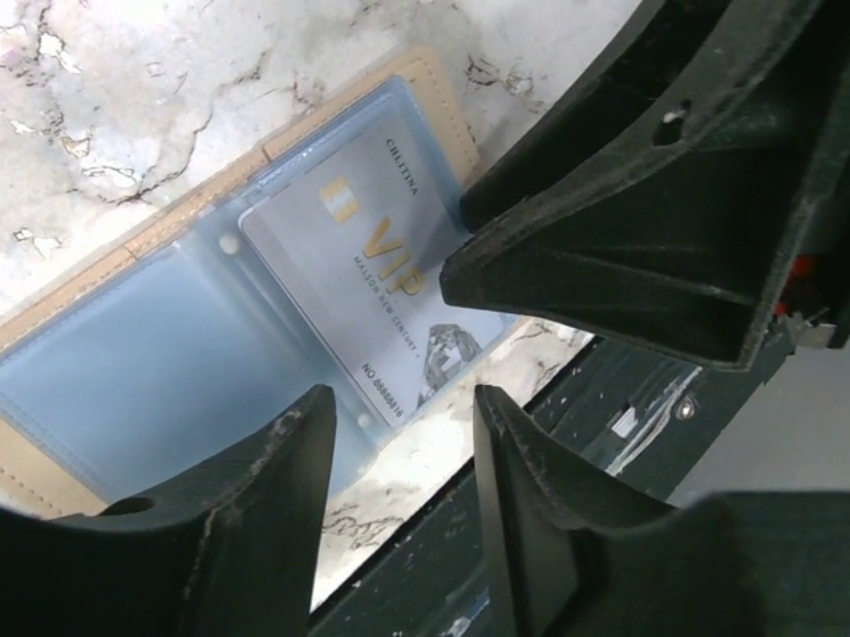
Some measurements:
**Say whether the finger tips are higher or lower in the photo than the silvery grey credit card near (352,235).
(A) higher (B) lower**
B

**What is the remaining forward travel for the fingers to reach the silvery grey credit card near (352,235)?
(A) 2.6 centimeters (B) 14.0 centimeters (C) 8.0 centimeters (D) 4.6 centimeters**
D

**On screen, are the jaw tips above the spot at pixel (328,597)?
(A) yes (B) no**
A

